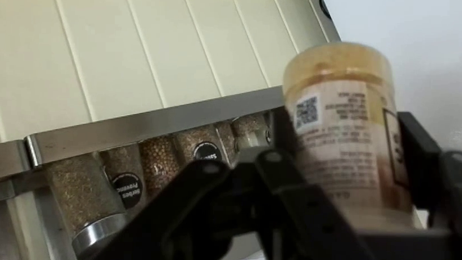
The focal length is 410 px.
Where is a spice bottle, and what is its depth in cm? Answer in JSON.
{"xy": [339, 93], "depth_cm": 14.5}
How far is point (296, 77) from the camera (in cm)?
15.9
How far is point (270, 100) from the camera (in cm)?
47.6
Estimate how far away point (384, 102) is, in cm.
14.8
